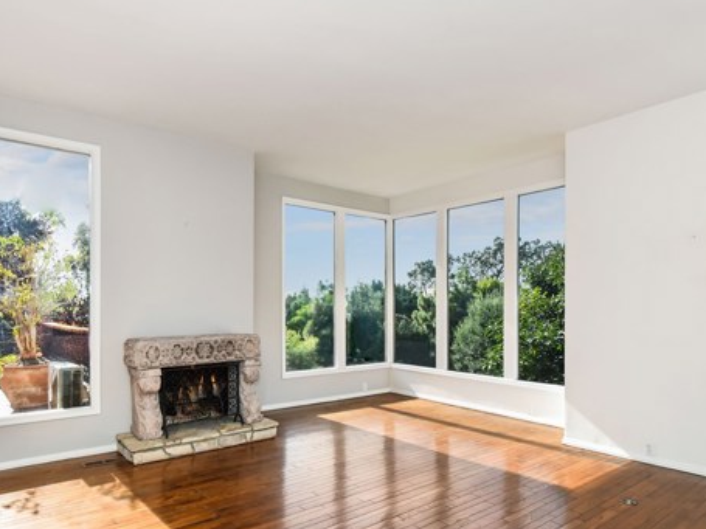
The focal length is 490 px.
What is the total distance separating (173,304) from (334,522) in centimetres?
270

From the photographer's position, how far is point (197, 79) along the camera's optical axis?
3692mm

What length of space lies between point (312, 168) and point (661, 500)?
183 inches

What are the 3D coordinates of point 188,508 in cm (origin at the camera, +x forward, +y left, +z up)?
(319, 110, -162)

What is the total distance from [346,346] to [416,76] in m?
4.34

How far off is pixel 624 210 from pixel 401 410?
11.2ft

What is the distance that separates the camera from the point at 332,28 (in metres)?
3.04

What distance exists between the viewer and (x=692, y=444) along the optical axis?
414 cm

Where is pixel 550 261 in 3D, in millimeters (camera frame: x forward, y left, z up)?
(5718, -2195, 33)

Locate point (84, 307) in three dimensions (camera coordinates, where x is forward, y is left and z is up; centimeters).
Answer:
(433, 245, -40)

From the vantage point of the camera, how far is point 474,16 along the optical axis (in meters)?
2.95

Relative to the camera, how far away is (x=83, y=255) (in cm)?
435

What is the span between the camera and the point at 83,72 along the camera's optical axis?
3.52 metres

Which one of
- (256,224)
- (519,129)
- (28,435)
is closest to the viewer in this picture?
(28,435)

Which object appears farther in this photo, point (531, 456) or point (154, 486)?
point (531, 456)

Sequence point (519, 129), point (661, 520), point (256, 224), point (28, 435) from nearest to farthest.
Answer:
point (661, 520) < point (28, 435) < point (519, 129) < point (256, 224)

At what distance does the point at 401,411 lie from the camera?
6219 millimetres

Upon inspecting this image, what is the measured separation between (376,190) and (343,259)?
1127mm

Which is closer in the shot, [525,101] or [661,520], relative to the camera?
[661,520]

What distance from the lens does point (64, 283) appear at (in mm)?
4254

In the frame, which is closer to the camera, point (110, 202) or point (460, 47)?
point (460, 47)

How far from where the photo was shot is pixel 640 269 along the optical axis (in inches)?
176

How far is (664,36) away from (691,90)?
113 centimetres
